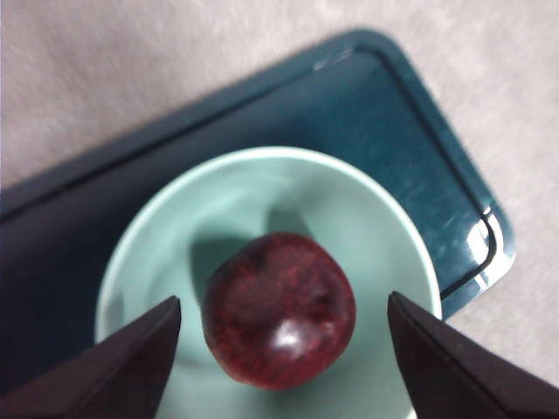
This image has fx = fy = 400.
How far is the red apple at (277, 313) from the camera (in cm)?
15.1
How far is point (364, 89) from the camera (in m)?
0.230
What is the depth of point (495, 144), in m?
0.246
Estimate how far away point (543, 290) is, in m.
0.235
